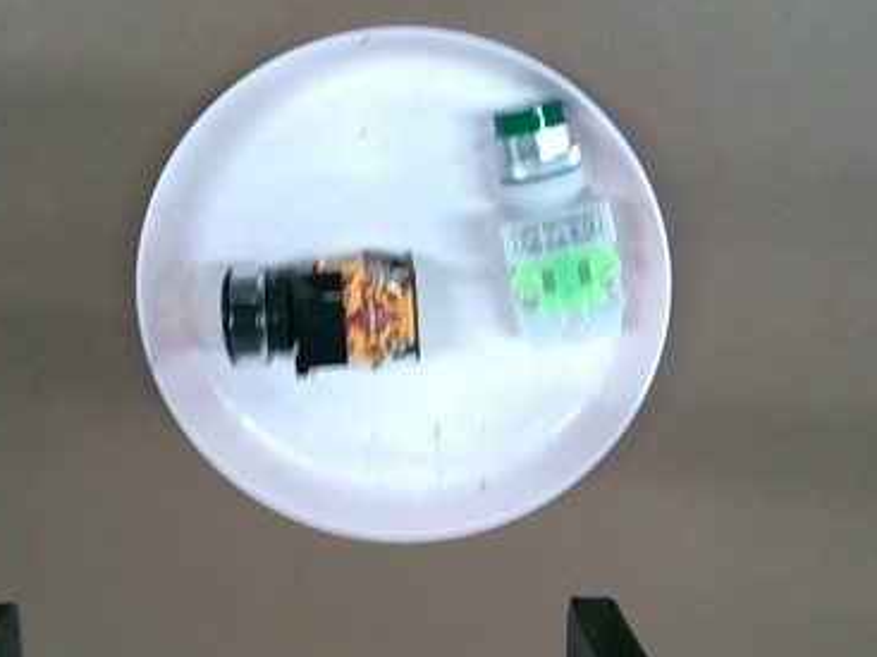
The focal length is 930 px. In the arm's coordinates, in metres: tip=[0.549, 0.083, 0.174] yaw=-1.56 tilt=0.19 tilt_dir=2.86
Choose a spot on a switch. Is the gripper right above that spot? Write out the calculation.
Switch: at (323, 314)
Where the gripper would land: (353, 330)
Offset right in the picture ≈ -0.010 m
Offset up in the picture ≈ 0.007 m
Picture right, in the arm's axes = (cos(yaw), sin(yaw)) = (cos(-1.56), sin(-1.56)) = (0.011, -1.000)
Picture up, in the arm's axes = (-sin(yaw), cos(yaw)) = (1.000, 0.011)
Move = offset right × picture right + offset up × picture up = -0.010 × (0.011, -1.000) + 0.007 × (1.000, 0.011) = (0.007, 0.010) m
Target = tip + move = (0.549, 0.083) + (0.007, 0.010) = (0.556, 0.093) m
Length of the move = √(0.007² + 0.010²) = 0.012 m
Lined up (within 0.02 m)? 0.012 < 0.02, so yes
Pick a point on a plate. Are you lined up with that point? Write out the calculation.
Plate: at (304, 144)
Where the gripper would land: (353, 330)
Offset right in the picture ≈ -0.017 m
Offset up in the picture ≈ 0.059 m
Picture right, in the arm's axes = (cos(yaw), sin(yaw)) = (cos(-1.56), sin(-1.56)) = (0.011, -1.000)
Picture up, in the arm's axes = (-sin(yaw), cos(yaw)) = (1.000, 0.011)
Move = offset right × picture right + offset up × picture up = -0.017 × (0.011, -1.000) + 0.059 × (1.000, 0.011) = (0.059, 0.018) m
Target = tip + move = (0.549, 0.083) + (0.059, 0.018) = (0.608, 0.101) m
Length of the move = √(0.059² + 0.018²) = 0.062 m
Lined up (within 0.02 m)? 0.062 ≥ 0.02, so no
